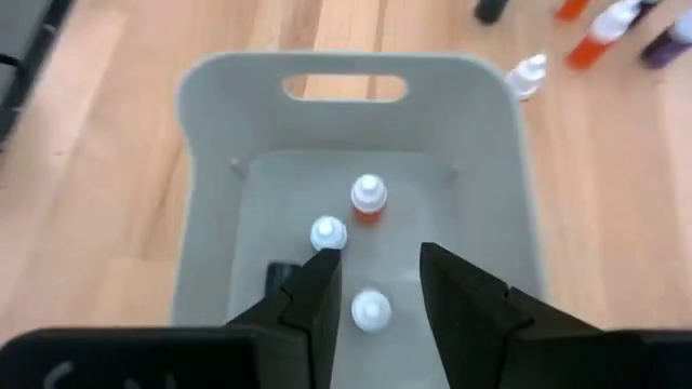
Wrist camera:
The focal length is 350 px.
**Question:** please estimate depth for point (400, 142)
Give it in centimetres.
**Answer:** 20.6 cm

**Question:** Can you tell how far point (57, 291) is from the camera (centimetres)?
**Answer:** 18.4 cm

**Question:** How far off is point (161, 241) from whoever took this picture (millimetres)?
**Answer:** 194 mm

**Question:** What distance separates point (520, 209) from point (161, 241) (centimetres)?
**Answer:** 18.2 cm

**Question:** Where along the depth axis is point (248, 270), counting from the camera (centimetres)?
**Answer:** 18.8 cm

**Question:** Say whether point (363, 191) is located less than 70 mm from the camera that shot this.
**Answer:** No

